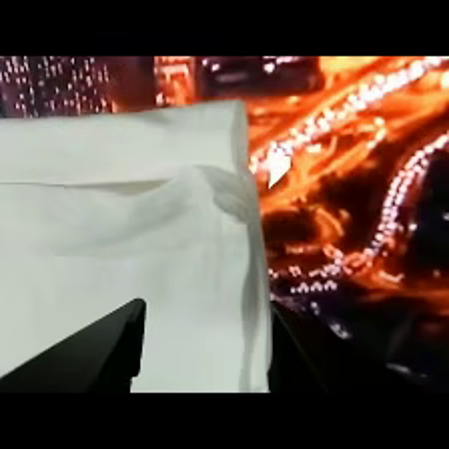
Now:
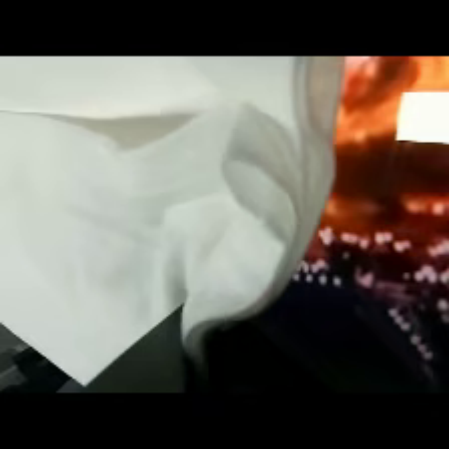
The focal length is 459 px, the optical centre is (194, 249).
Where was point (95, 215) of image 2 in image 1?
[65, 245]
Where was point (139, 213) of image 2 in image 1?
[101, 239]
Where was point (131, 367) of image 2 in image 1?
on the gripper
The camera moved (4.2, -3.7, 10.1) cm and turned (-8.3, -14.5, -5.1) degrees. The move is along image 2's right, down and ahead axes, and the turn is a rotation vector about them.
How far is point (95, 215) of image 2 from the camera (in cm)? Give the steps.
Same point in image 1: (65, 245)
Lens distortion: small
Corrected for the turn = (65, 245) rotated by (8.3, 14.5, 5.1) degrees = (187, 173)
Disparity in x = 187 − 95 = 92 px
Pixels from centre = 187 − 194 = -7 px
Depth = (focal length × move right − pixels from centre × move ahead) / disparity = (459 × 4.2 − (-7) × 10.1) / 92 = (1927.8 − (-70.7)) / 92 = 1998.5 / 92 = 21.7 cm
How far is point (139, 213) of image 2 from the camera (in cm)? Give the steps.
Same point in image 1: (101, 239)
Lens distortion: small
Corrected for the turn = (101, 239) rotated by (8.3, 14.5, 5.1) degrees = (222, 169)
Disparity in x = 222 − 139 = 83 px
Pixels from centre = 222 − 194 = 28 px
Depth = (focal length × move right − pixels from centre × move ahead) / disparity = (459 × 4.2 − 28 × 10.1) / 83 = (1927.8 − 282.8) / 83 = 1645 / 83 = 19.8 cm
